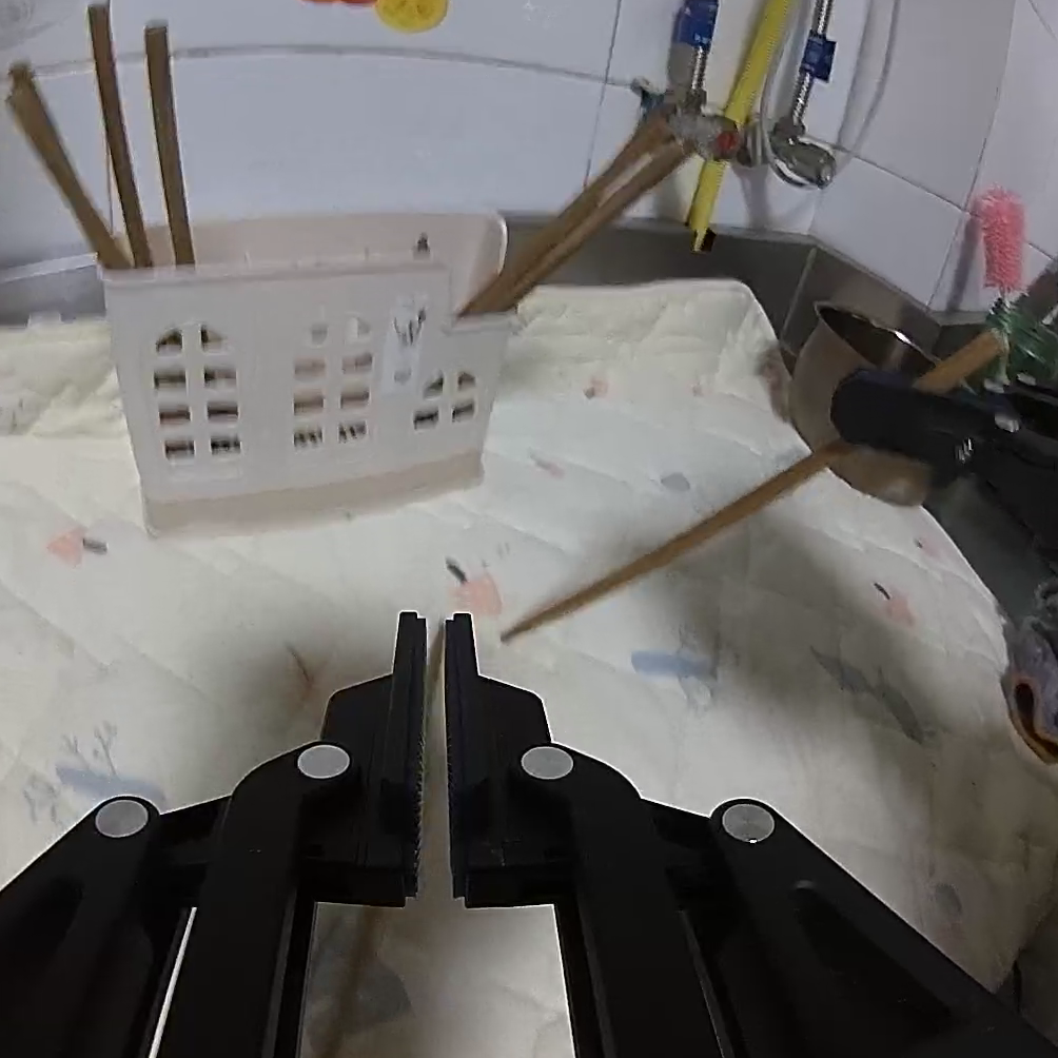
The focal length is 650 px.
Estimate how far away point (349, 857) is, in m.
0.068
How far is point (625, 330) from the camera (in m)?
0.493
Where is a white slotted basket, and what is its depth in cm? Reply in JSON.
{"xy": [304, 370], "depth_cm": 27.9}
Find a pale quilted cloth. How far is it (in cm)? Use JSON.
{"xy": [5, 661], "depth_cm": 23.5}
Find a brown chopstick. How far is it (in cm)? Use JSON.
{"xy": [28, 109], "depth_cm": 15.1}
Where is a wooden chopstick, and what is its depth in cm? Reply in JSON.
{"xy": [157, 47], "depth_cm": 15.2}
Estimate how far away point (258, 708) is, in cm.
24.6
